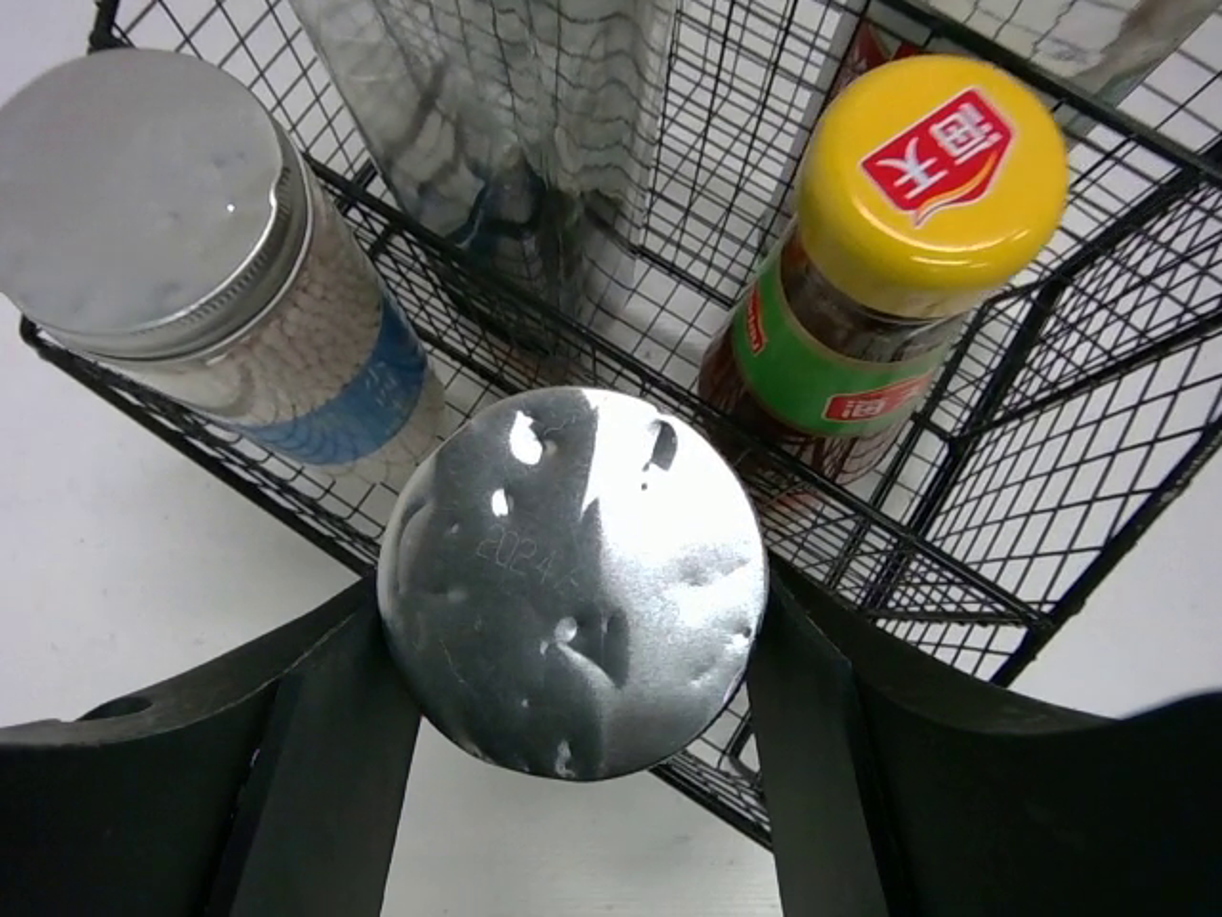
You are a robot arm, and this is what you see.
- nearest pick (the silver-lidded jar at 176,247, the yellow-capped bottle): yellow-capped bottle
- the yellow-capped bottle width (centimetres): 2.8
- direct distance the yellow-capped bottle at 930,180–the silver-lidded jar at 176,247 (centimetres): 12.0
